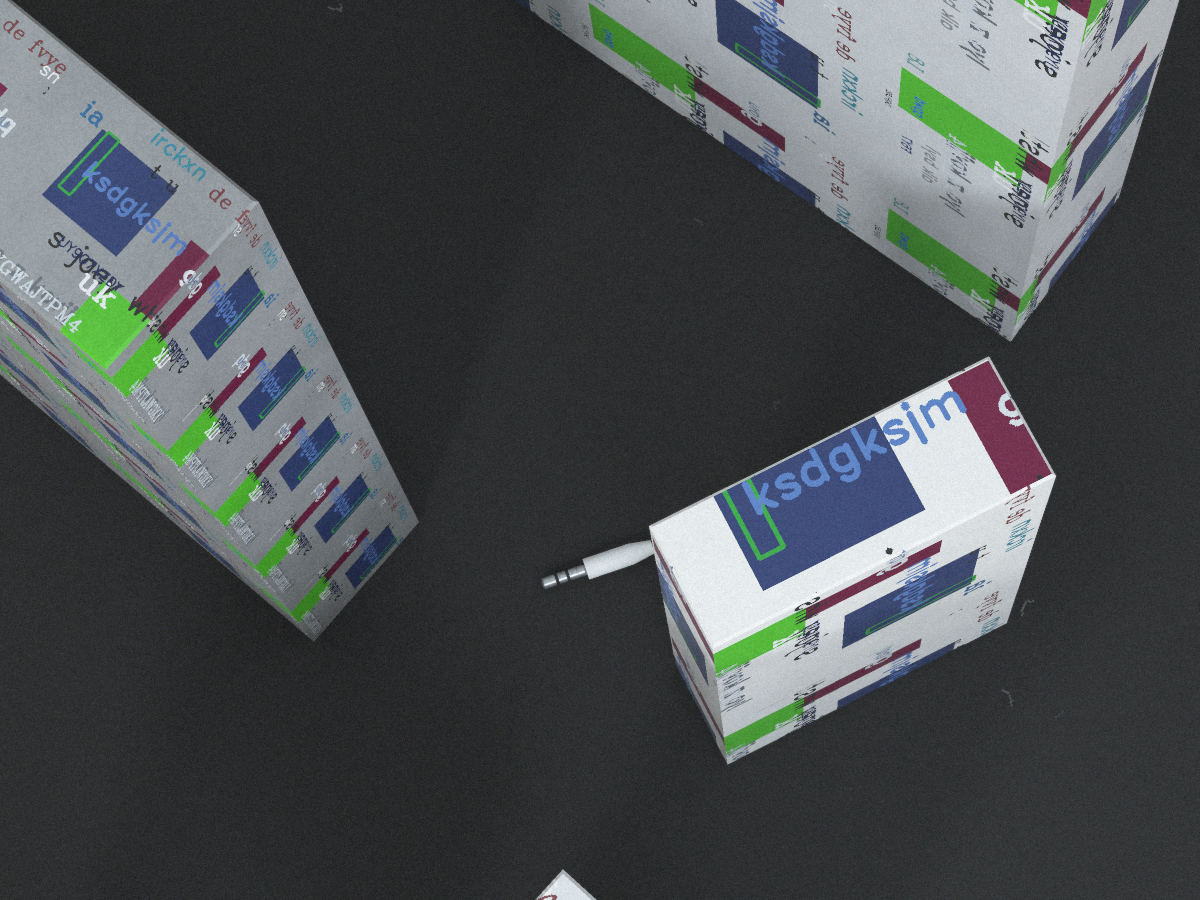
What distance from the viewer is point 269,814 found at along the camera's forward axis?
93.3 cm

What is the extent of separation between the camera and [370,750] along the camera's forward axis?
93.6 centimetres

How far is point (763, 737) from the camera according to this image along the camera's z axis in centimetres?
91.3

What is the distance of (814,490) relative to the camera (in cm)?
76.1

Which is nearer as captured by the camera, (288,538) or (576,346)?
(288,538)

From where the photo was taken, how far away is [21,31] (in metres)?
0.678

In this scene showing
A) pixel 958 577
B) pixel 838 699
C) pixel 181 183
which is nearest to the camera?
pixel 181 183

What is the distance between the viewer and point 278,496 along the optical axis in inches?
32.18

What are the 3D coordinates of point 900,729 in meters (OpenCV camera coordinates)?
(0.090, 0.084, 0.928)

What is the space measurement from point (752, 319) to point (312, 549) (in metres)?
0.170

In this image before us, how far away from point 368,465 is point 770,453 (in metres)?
0.145

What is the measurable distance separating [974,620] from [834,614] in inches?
4.84

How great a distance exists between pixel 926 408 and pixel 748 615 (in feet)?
0.224

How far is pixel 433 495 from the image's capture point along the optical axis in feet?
3.133

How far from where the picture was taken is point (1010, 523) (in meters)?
0.788

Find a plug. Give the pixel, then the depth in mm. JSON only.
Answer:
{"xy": [603, 563], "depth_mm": 940}

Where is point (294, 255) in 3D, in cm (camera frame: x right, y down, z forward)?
(-9.6, -6.1, 97.8)

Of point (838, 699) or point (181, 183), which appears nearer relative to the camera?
point (181, 183)
